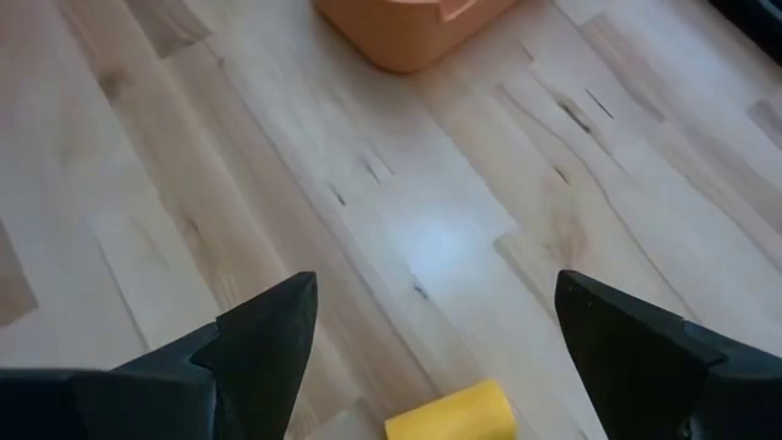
Compared with the jaws, the yellow block near (451,413) is off to the right.
The fingertips would draw level with the yellow block near (451,413) after a forward move of 5 cm.
